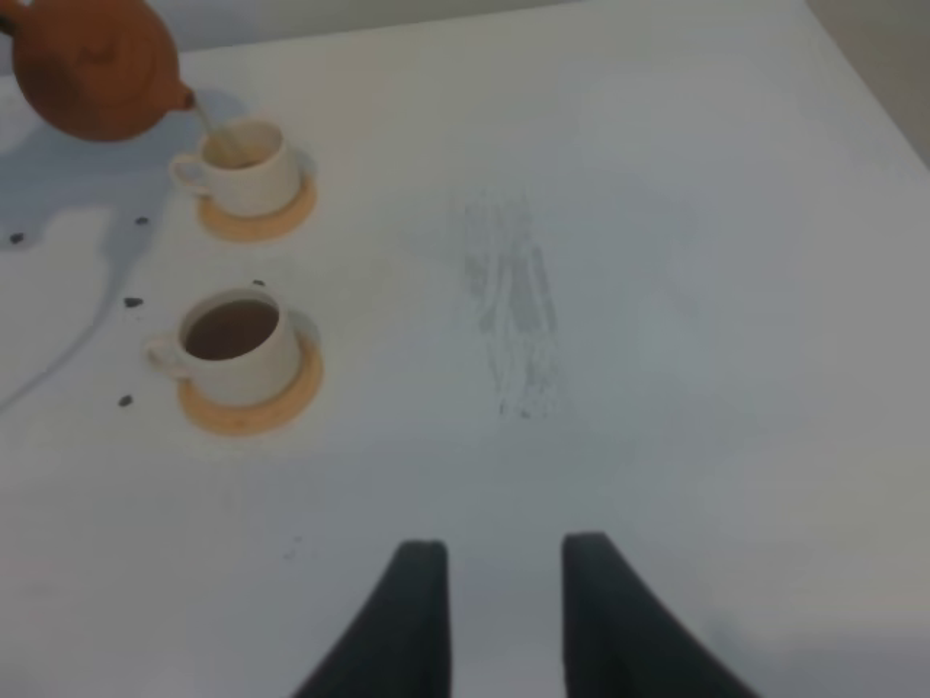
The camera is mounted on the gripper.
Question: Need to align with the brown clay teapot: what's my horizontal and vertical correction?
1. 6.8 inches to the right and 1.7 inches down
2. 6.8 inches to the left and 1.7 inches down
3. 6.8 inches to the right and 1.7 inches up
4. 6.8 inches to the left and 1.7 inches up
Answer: 4

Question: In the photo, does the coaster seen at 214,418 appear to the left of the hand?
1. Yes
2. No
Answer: 1

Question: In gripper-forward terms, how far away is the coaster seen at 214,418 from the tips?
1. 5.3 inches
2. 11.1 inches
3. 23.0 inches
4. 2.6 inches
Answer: 2

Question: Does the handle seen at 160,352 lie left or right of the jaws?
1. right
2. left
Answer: 2

